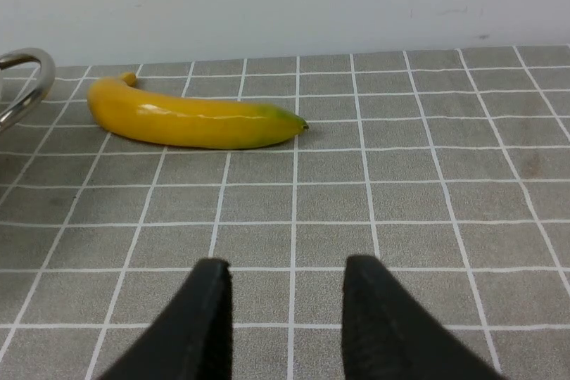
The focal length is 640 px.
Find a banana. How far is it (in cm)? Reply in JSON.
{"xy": [155, 118], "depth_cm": 45.6}
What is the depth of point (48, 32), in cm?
59.4
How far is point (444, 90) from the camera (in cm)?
51.9
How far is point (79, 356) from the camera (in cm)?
30.7
